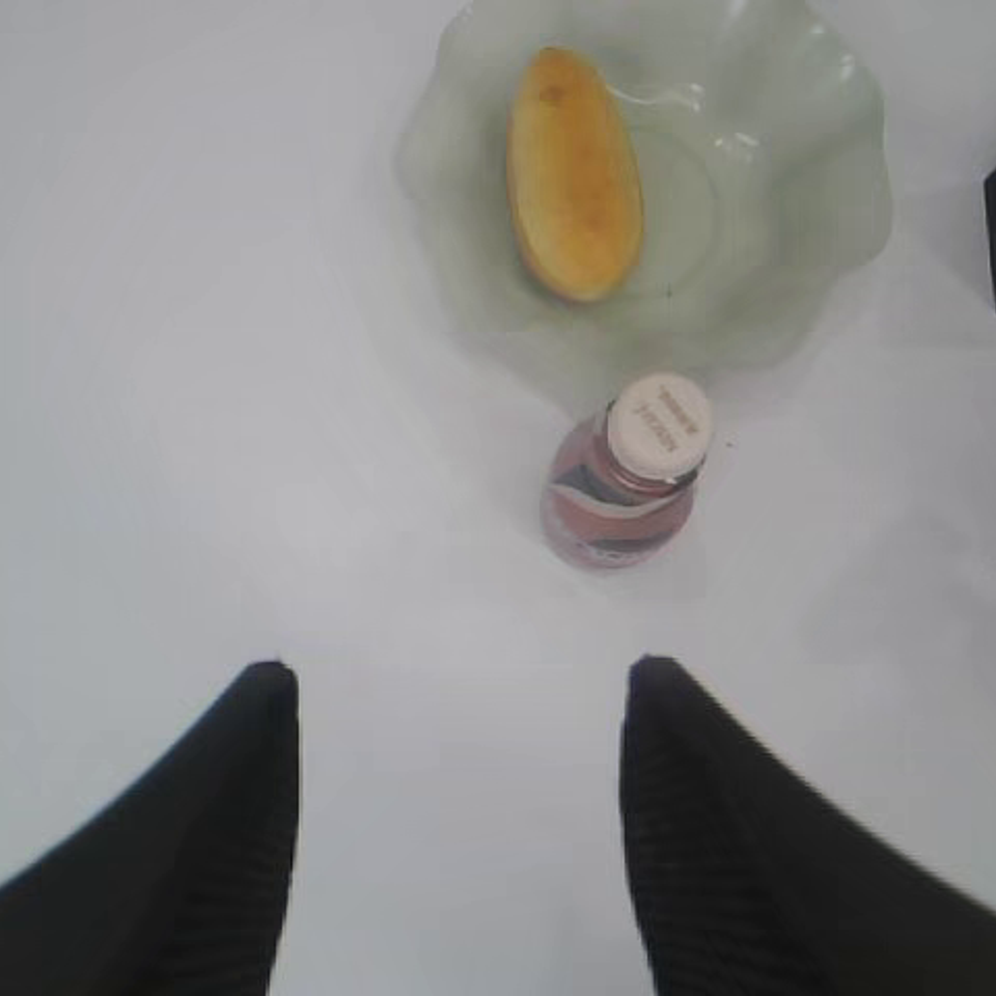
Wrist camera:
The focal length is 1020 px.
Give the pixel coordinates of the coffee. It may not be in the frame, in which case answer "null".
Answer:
column 627, row 474
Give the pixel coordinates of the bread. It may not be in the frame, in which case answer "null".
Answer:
column 569, row 177
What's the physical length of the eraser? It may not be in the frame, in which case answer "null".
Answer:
null
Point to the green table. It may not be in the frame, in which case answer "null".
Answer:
null
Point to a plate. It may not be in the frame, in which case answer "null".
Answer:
column 770, row 227
